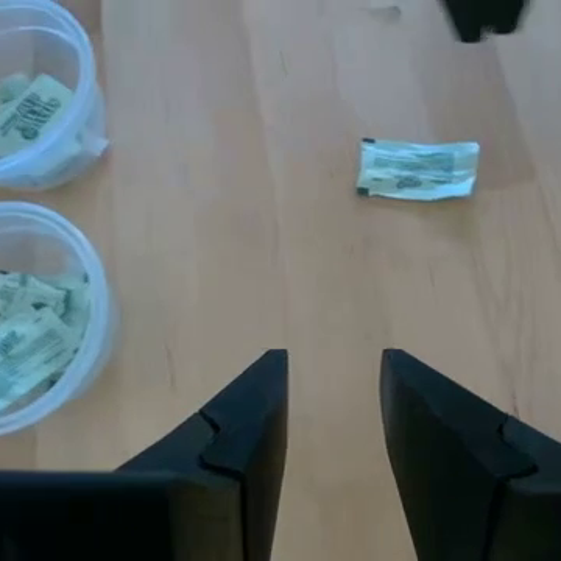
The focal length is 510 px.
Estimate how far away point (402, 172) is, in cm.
27.1
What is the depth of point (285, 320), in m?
0.262
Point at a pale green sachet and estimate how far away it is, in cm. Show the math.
Position in the image: (415, 172)
Opposite edges: (361, 168), (476, 172)
Apparent size = sqrt((476 - 361)**2 + (172 - 168)**2) = 115 px
Actual size ~ 6.0 cm
Distance from the camera = focal length * actual size / apparent size = 510 * 6.0 / 115 = 26.6 cm
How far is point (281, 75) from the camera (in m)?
0.303
